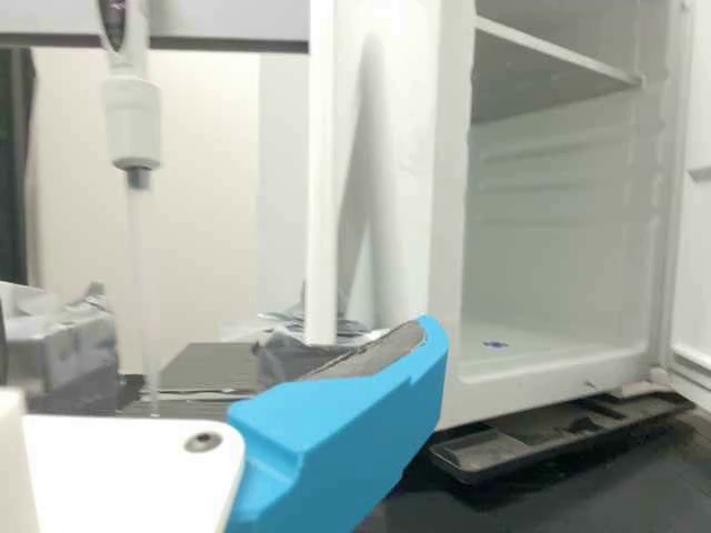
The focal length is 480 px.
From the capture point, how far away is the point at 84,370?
1.256 ft

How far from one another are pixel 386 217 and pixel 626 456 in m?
0.286

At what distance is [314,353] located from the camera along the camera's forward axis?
32.5 centimetres

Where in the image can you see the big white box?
(557, 243)

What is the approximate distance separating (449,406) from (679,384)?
29.4cm

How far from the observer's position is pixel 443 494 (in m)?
0.348

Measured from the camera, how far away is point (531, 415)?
46.2 centimetres

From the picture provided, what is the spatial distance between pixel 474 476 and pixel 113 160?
32.2 cm

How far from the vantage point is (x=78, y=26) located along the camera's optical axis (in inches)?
13.53

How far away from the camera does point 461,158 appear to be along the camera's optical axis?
0.352 m

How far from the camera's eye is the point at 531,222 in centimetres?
64.2

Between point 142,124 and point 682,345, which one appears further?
point 682,345

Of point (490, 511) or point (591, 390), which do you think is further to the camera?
point (591, 390)

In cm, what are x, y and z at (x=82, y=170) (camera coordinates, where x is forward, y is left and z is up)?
(105.4, 59.6, 20.7)

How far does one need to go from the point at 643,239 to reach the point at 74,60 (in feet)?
3.617

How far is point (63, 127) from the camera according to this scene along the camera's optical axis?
40.85 inches

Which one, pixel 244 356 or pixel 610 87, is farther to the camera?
pixel 244 356

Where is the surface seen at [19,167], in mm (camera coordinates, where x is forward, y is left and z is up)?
(1005, 699, 204)
